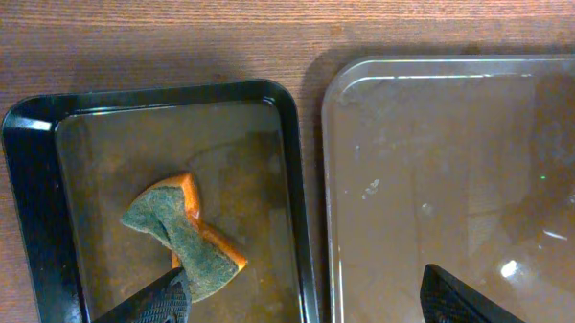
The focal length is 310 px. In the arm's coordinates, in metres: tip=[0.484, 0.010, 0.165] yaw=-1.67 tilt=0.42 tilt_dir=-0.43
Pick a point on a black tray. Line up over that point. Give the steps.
Black tray: pixel (33, 119)
Going straight down, the gripper lands at: (277, 201)
Error right in the image ≈ -0.167 m
Error up in the image ≈ 0.062 m
Image right, in the arm's axes = (cos(yaw), sin(yaw)) = (cos(-1.67), sin(-1.67)) = (-0.099, -0.995)
Image up, in the arm's axes = (-sin(yaw), cos(yaw)) = (0.995, -0.099)
Move = error right × image right + error up × image up = -0.167 × (-0.099, -0.995) + 0.062 × (0.995, -0.099) = (0.078, 0.160) m
Goal = tip + move = (0.484, 0.010) + (0.078, 0.160) = (0.562, 0.170) m
Distance to move = √(0.078² + 0.160²) = 0.178 m
Lined up before the move (within 0.02 m)? 0.178 ≥ 0.02, so no
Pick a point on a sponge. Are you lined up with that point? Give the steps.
Sponge: pixel (163, 214)
Going straight down, the gripper lands at: (277, 201)
Error right in the image ≈ -0.082 m
Error up in the image ≈ -0.003 m
Image right, in the arm's axes = (cos(yaw), sin(yaw)) = (cos(-1.67), sin(-1.67)) = (-0.099, -0.995)
Image up, in the arm's axes = (-sin(yaw), cos(yaw)) = (0.995, -0.099)
Move = error right × image right + error up × image up = -0.082 × (-0.099, -0.995) + (-0.003) × (0.995, -0.099) = (0.005, 0.082) m
Goal = tip + move = (0.484, 0.010) + (0.005, 0.082) = (0.489, 0.092) m
Distance to move = √(0.005² + 0.082²) = 0.082 m
Lined up (within 0.02 m)? 0.082 ≥ 0.02, so no
